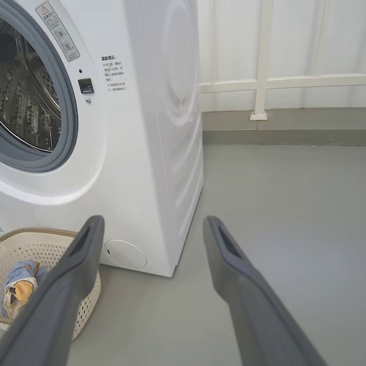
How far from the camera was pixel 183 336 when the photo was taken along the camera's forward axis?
482mm

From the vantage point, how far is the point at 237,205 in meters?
0.796

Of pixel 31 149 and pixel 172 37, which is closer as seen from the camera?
pixel 172 37

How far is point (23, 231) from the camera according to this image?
57.4 cm

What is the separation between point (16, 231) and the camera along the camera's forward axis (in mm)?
570

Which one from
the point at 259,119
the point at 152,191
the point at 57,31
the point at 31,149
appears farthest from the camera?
the point at 259,119

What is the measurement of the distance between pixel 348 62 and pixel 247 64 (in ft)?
1.150

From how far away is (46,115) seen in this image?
1.776ft

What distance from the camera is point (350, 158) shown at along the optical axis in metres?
0.962

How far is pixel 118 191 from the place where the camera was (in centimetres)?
45.0

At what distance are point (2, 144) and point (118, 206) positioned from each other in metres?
0.306

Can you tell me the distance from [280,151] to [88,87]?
0.860m

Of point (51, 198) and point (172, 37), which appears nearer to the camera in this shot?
point (172, 37)

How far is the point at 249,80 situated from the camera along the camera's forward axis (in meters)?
1.066

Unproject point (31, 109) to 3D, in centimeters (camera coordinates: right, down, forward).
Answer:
(-35.2, -17.1, 54.5)

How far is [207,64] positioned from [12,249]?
992mm

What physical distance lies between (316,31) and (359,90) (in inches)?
12.97

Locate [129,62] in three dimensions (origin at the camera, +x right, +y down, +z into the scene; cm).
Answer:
(-6.8, -15.5, 31.7)

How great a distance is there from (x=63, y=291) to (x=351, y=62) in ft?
3.996

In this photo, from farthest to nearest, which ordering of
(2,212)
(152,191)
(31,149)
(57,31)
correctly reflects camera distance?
(2,212)
(31,149)
(152,191)
(57,31)

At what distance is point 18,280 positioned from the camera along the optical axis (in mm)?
461

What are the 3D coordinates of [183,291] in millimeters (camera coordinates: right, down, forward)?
(-1, 237, 561)

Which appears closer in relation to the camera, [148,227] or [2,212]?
[148,227]
